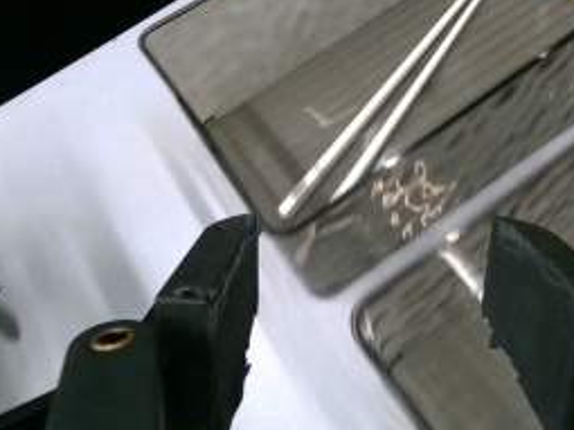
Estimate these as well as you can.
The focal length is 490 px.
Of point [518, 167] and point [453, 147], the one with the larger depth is point [518, 167].
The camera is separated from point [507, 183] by 0.247m.
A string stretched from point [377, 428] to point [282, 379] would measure 0.050m.
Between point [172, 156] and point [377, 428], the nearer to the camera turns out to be point [377, 428].
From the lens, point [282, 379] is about 0.234m away.
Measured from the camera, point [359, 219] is 0.197m away.
